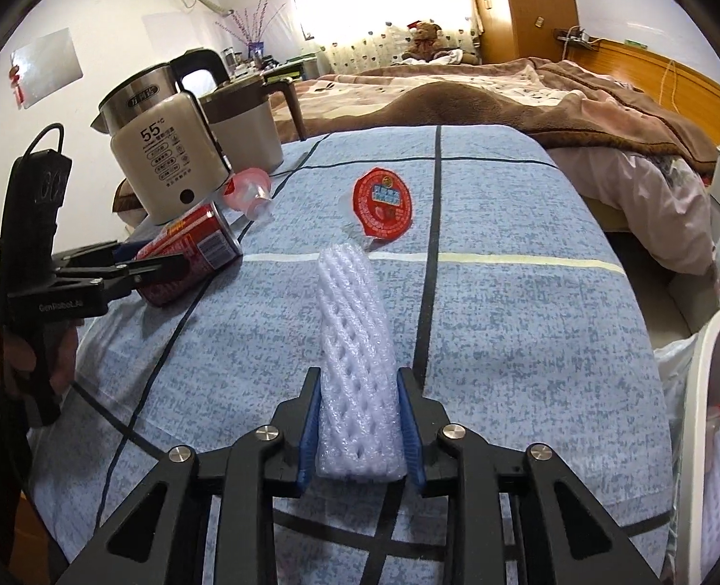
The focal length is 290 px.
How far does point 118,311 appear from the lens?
217 millimetres

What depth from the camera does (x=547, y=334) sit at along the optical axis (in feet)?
0.404

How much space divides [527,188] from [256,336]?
0.239 meters

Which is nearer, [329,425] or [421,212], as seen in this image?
[329,425]

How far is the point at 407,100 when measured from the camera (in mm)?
489

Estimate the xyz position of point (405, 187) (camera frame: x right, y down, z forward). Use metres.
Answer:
(0.032, -0.073, 0.193)

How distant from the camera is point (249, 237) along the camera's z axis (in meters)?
0.237

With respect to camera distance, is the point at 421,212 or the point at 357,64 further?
the point at 357,64

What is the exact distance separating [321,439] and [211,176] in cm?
38.6

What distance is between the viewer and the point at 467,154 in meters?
0.268

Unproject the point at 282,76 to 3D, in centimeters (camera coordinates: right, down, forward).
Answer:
(-60.8, -172.9, 181.6)

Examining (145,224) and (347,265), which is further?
(145,224)

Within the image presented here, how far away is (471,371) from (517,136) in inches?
13.05

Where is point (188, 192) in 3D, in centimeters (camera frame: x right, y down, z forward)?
(-22.8, -13.7, 32.9)

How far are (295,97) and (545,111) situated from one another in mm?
500

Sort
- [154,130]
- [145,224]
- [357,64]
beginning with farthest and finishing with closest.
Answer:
[357,64], [145,224], [154,130]

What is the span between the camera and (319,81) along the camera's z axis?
1363 millimetres

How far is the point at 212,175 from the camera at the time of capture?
0.351 meters

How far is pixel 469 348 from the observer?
5.09 inches

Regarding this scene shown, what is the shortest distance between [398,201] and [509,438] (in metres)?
0.156

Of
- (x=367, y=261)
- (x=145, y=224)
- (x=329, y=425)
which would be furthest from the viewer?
(x=145, y=224)

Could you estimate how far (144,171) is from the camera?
281 millimetres

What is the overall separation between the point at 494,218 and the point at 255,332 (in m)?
0.176
